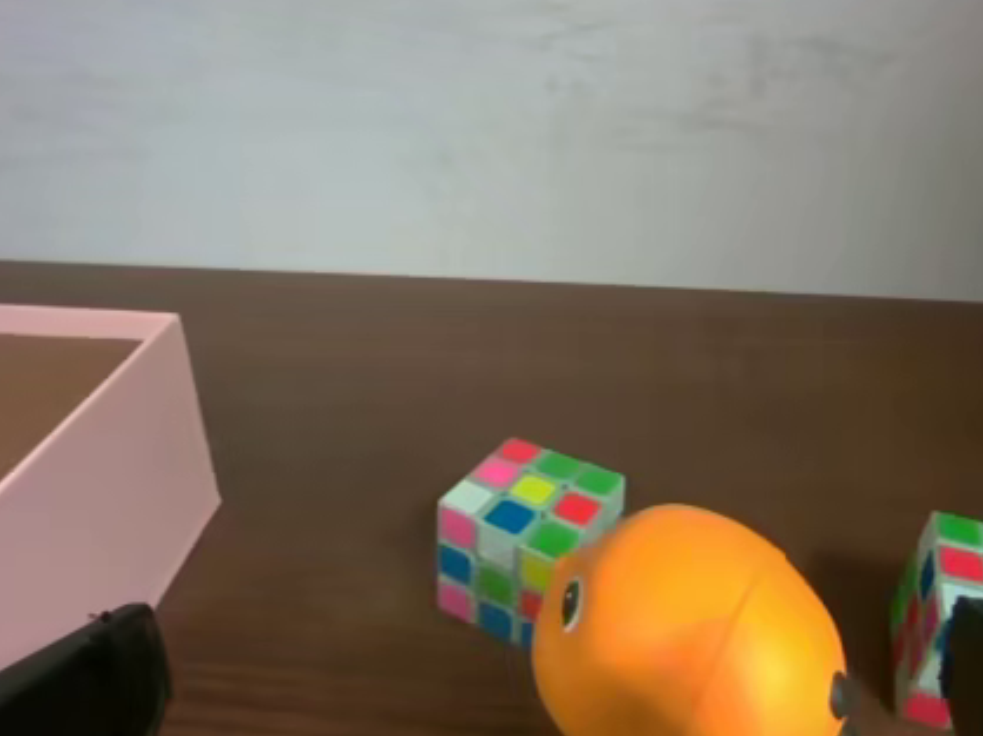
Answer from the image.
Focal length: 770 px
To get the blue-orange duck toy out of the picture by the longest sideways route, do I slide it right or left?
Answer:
left
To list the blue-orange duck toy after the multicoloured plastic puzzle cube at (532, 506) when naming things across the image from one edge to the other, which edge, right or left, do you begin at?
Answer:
left
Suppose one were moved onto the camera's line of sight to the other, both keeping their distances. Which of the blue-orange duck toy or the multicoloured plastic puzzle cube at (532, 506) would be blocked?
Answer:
the multicoloured plastic puzzle cube
